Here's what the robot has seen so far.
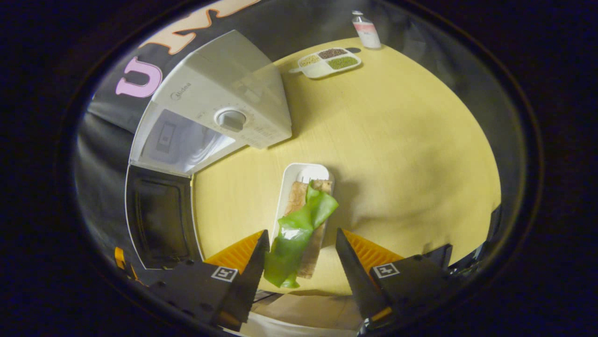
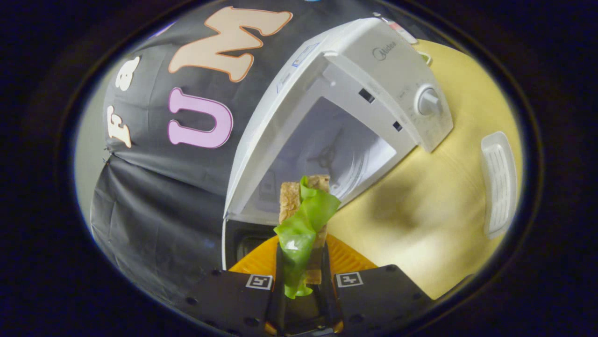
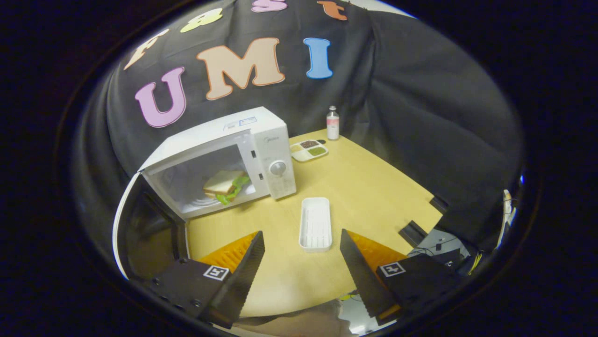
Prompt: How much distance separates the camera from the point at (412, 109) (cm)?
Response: 62 cm

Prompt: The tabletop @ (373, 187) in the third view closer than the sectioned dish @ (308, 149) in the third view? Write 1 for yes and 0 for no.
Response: 1

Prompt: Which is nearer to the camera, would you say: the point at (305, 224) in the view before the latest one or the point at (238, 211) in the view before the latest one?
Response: The point at (305, 224) in the view before the latest one

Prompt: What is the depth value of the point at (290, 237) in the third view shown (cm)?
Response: 35 cm

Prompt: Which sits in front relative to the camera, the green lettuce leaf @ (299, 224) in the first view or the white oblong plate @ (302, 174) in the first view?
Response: The green lettuce leaf

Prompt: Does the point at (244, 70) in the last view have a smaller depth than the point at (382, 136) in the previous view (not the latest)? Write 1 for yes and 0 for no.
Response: 0

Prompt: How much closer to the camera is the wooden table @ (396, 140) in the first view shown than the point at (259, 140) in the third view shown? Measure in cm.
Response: 11 cm

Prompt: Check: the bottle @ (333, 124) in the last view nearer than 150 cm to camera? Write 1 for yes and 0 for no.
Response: 1

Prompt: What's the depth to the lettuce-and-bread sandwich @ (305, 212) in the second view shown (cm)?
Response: 10 cm

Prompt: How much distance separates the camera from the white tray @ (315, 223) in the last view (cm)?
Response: 37 cm

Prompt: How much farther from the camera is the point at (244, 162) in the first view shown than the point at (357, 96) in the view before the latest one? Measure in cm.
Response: 21 cm

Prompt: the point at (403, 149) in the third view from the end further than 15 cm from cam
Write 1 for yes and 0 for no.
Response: 1

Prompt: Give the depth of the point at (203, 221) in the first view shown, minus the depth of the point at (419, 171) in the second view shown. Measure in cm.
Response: 17 cm

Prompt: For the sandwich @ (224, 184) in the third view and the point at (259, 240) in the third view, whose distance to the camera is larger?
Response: The sandwich @ (224, 184) in the third view

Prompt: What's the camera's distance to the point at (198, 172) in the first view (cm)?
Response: 44 cm

